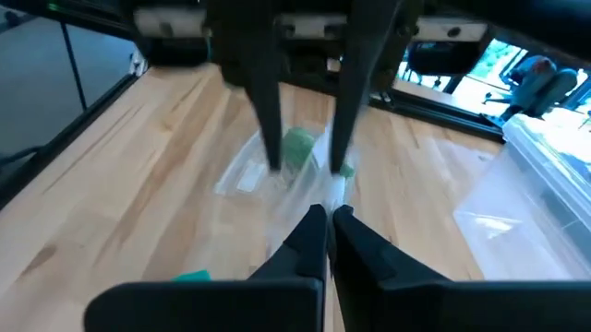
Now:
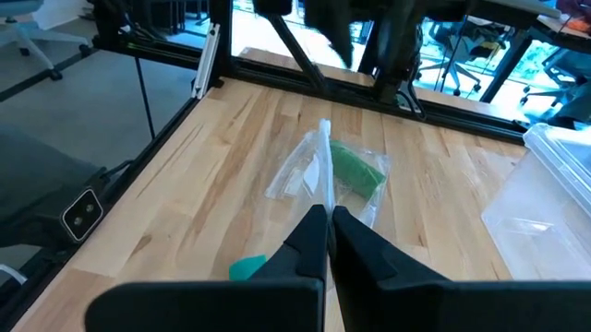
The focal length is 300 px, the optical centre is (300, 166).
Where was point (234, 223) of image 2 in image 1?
[172, 226]
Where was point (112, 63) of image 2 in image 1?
[48, 36]
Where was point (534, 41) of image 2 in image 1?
[491, 42]
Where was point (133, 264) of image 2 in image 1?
[25, 284]
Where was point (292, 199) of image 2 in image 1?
[245, 197]
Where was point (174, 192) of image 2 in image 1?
[97, 187]
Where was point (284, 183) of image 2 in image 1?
[237, 178]
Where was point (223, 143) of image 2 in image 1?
[165, 128]
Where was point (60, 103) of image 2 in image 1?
out of view
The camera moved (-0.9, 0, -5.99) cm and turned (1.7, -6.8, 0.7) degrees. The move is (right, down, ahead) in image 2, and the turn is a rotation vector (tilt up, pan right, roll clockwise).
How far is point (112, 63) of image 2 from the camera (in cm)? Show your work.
Same point in image 1: (48, 36)
Lens distortion: small
With the camera's turn undone = (48, 36) rotated by (-1.7, 6.8, -0.7) degrees = (105, 59)
Shift in x = 105 - 112 = -7 px, too small to triangulate
Estimated depth ≈ 203.3 cm
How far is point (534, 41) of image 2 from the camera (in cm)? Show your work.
Same point in image 1: (491, 42)
Lens distortion: small
With the camera's turn undone = (491, 42) rotated by (-1.7, 6.8, -0.7) degrees = (541, 39)
Shift in x = 541 - 534 = 7 px, too small to triangulate
Estimated depth ≈ 233.8 cm
